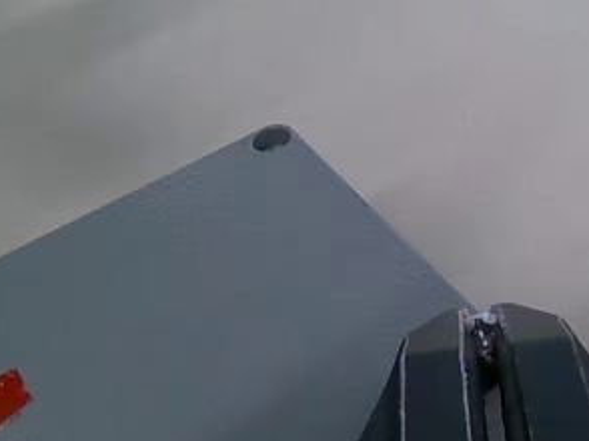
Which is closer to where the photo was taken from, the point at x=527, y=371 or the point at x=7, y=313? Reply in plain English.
It looks like the point at x=527, y=371 is nearer.
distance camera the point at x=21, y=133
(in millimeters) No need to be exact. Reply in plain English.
Somewhere near 270 millimetres.
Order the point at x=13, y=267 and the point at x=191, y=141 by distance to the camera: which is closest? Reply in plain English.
It's the point at x=13, y=267.
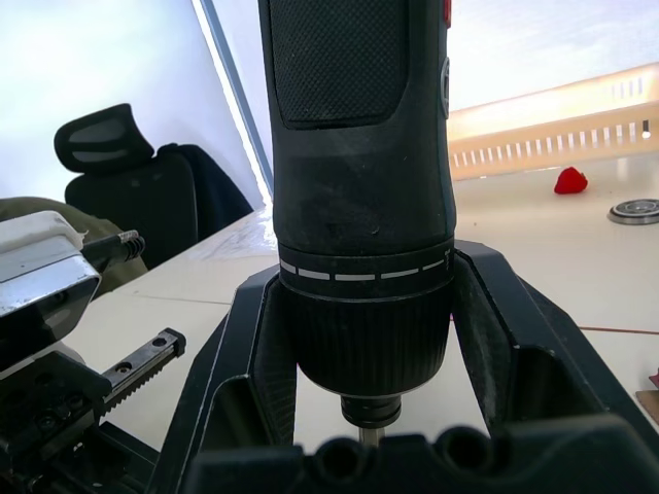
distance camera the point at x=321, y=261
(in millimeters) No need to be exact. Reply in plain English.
Somewhere near 74 millimetres.
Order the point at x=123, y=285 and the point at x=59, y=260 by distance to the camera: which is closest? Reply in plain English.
It's the point at x=59, y=260.
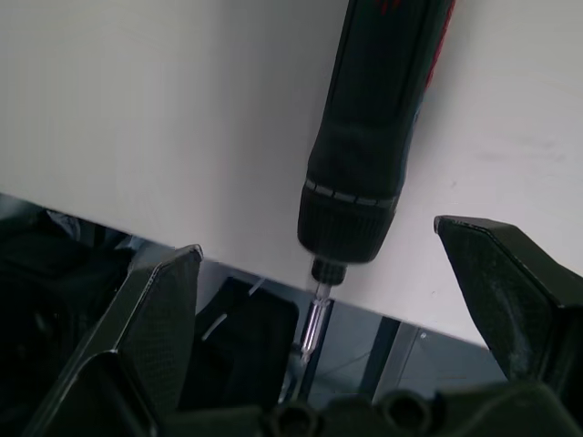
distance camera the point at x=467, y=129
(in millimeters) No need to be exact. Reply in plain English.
Somewhere near 154 millimetres.
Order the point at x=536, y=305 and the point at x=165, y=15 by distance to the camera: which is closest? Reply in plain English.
It's the point at x=536, y=305.
